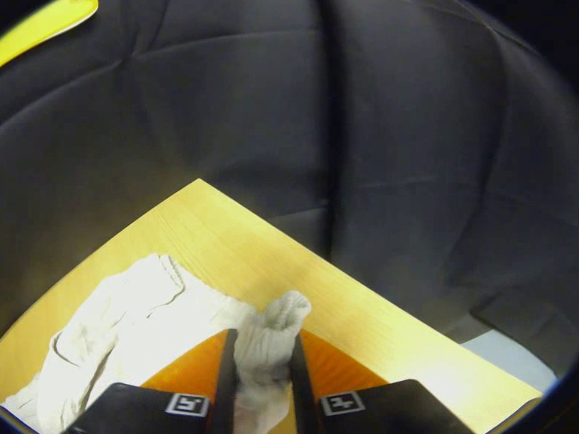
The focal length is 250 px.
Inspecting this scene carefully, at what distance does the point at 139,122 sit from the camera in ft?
0.751

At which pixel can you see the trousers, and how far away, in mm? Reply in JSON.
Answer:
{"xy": [135, 329], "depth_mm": 156}

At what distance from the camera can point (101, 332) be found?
0.144m

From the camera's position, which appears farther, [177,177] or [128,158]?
[177,177]

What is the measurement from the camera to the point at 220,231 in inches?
10.03

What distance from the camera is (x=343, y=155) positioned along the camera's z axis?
1.192ft

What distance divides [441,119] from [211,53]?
33.5cm

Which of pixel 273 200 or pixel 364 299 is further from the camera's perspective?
pixel 273 200

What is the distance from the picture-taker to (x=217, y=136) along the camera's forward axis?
12.71 inches

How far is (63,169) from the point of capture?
0.179 metres

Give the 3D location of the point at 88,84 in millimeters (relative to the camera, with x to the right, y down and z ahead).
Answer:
(-202, -170, 146)

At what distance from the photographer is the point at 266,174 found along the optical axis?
40.1 centimetres

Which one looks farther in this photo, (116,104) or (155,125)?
(155,125)

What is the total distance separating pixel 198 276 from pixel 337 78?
1.121 ft

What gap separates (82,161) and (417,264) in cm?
60.1

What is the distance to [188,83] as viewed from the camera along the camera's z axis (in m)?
0.243

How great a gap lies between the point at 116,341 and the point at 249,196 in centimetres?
33.6

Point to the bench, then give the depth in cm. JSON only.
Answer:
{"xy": [374, 329], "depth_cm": 15.2}

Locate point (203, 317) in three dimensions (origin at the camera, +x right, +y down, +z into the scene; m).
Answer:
(-0.067, 0.091, 0.166)
